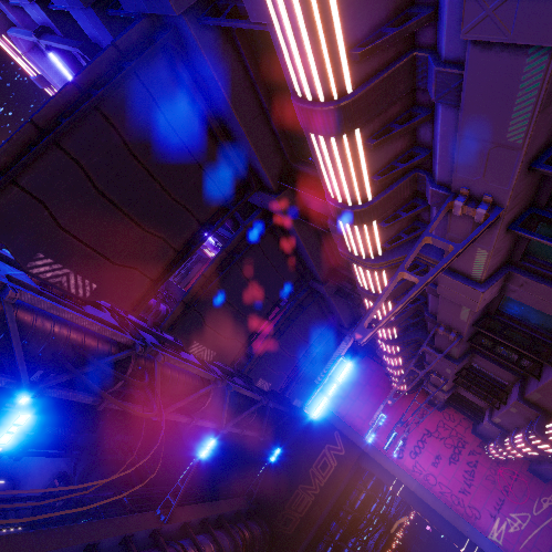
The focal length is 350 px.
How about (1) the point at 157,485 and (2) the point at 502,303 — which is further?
(1) the point at 157,485

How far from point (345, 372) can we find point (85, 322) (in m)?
7.26

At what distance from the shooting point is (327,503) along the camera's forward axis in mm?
19748

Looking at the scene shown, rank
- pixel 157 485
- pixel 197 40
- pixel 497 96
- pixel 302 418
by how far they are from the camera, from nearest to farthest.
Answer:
pixel 497 96 < pixel 197 40 < pixel 302 418 < pixel 157 485

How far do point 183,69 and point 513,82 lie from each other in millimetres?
5019

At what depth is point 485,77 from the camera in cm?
305

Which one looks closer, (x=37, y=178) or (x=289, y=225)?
(x=37, y=178)

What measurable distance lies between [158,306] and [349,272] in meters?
8.33

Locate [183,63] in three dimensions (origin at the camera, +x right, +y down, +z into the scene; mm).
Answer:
(-1612, -3682, 6000)

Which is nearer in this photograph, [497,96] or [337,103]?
[497,96]

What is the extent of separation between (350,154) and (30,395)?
8.79m

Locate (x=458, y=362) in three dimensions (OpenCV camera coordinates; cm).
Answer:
(509, 239, 1001)

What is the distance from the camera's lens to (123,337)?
9928mm

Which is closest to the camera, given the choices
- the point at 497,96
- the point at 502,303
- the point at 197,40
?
the point at 497,96

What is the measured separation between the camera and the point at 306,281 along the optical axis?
1247 cm

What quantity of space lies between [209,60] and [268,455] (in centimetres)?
2216

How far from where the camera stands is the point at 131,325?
1191 cm

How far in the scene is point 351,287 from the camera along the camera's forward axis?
12274 mm

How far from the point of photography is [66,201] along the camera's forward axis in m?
5.88

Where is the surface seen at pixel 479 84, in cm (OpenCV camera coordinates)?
(182, -171, 313)

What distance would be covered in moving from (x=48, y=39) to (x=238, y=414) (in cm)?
1618

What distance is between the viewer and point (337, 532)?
2241cm

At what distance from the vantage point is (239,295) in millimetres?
10741
